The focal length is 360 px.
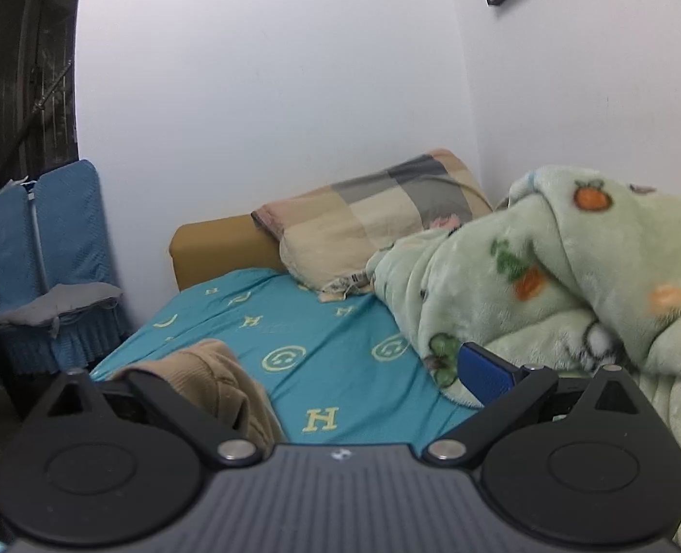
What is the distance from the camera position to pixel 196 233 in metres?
1.123

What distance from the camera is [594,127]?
582mm

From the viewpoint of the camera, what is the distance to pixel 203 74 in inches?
41.75

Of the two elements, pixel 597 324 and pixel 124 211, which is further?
pixel 124 211

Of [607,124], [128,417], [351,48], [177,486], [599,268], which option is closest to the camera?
[177,486]

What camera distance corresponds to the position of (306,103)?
1117 millimetres

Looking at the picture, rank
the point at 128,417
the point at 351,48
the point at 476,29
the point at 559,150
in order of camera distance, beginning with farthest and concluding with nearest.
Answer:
the point at 351,48, the point at 476,29, the point at 559,150, the point at 128,417

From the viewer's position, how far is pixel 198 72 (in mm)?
1057

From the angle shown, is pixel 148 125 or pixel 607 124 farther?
pixel 148 125

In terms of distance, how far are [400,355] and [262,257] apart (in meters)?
0.625

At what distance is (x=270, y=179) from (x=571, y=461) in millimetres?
1218

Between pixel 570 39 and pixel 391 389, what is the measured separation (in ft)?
2.664

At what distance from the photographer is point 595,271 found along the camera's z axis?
0.942 ft

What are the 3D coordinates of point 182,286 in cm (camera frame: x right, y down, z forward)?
(-51.9, 3.6, 110.8)

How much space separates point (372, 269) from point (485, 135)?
2.322 feet

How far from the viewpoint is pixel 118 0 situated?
918 mm

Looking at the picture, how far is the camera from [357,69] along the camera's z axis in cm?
109.2

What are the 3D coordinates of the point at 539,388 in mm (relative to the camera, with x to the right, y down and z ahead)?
(49, 28, 76)

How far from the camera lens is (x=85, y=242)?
3.723 ft

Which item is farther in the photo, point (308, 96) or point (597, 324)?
point (308, 96)

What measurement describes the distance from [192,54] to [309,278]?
93.0 cm

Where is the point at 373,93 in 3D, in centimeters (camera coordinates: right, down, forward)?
(11.4, -62.7, 111.9)

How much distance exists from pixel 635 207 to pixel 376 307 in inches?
22.51
